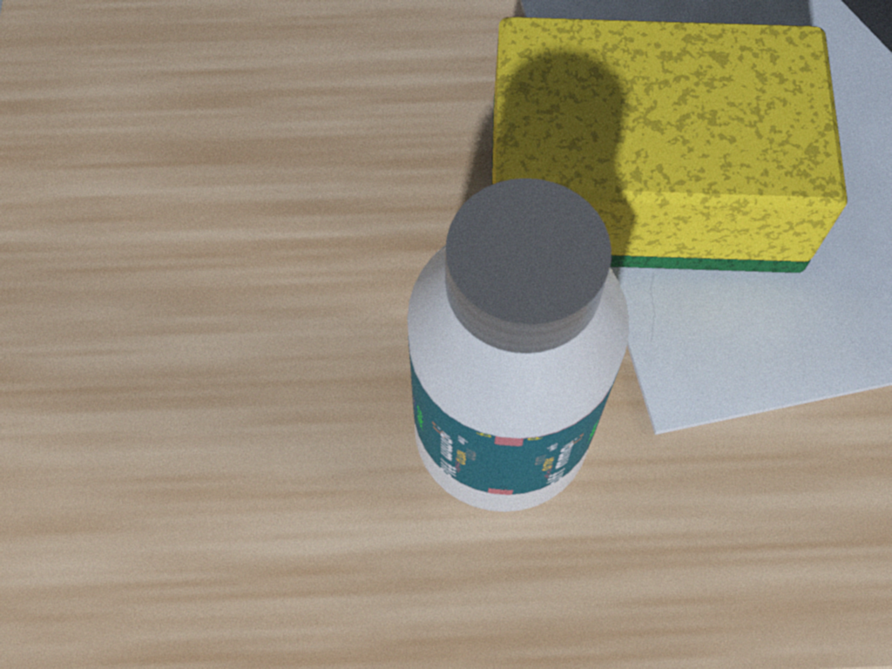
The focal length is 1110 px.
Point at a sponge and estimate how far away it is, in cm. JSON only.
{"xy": [677, 135], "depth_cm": 27.8}
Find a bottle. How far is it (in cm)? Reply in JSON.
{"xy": [515, 344], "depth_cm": 20.3}
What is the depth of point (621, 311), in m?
0.224
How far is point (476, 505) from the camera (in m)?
0.278
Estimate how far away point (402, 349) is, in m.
0.296
